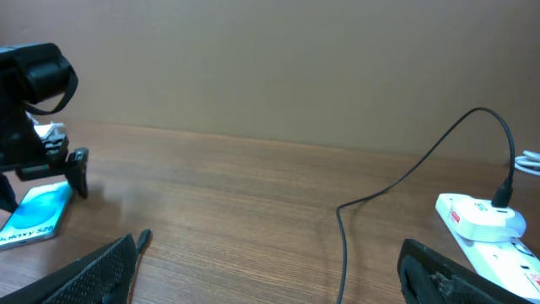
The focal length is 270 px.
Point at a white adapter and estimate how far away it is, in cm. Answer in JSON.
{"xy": [486, 229], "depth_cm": 30.5}
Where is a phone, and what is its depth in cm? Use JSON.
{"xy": [32, 224], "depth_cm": 37.3}
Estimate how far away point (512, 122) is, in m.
0.51
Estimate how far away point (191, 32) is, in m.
0.60
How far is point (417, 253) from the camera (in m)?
0.08
